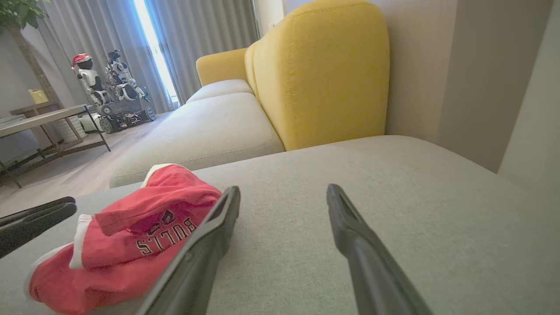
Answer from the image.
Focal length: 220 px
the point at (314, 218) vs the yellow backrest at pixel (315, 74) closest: the point at (314, 218)
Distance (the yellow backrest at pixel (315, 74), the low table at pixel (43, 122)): 2.205 m
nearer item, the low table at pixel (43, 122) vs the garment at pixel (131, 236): the garment
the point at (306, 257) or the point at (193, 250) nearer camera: the point at (193, 250)
